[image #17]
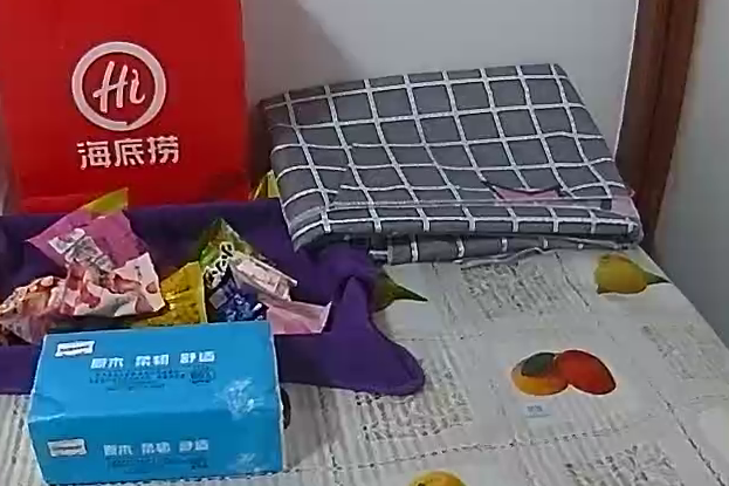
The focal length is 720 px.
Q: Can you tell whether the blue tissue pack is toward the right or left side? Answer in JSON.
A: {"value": "left"}
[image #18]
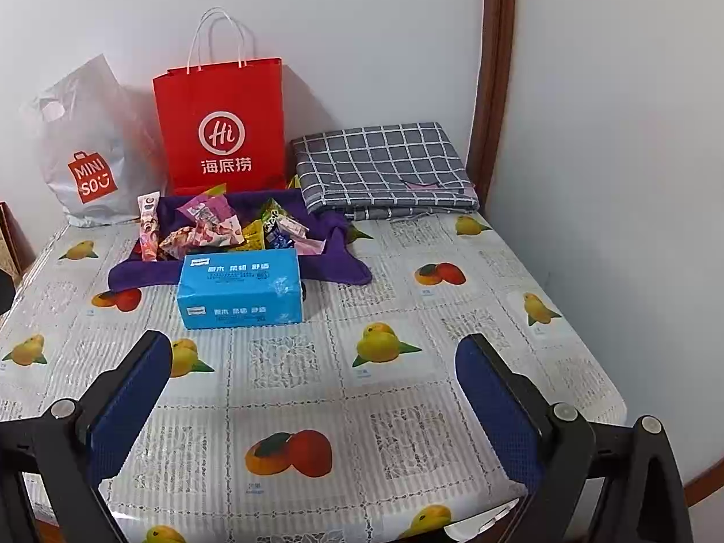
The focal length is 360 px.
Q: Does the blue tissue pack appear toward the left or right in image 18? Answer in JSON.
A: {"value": "left"}
